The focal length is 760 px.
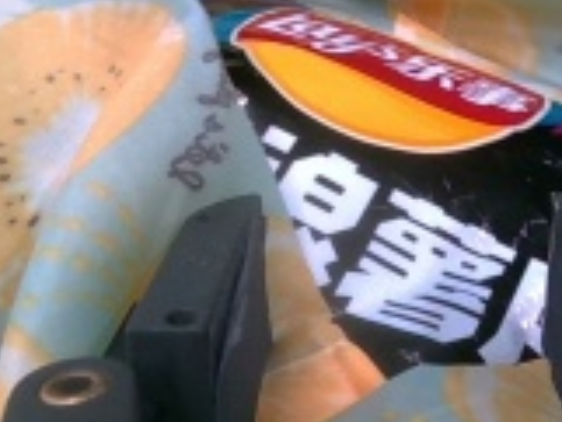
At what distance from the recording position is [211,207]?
0.331ft

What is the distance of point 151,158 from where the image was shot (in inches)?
3.99

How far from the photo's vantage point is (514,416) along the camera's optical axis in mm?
86

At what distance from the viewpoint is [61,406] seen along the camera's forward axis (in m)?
0.066

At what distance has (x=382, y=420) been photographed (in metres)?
0.087

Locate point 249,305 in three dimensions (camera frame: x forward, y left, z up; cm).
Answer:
(8.6, 0.3, -1.1)

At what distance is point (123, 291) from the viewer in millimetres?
94

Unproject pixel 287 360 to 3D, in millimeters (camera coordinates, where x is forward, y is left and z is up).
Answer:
(98, -1, -19)

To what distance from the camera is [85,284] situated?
0.301 feet

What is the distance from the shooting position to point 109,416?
0.065 metres

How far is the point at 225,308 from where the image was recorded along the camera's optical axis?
79 mm
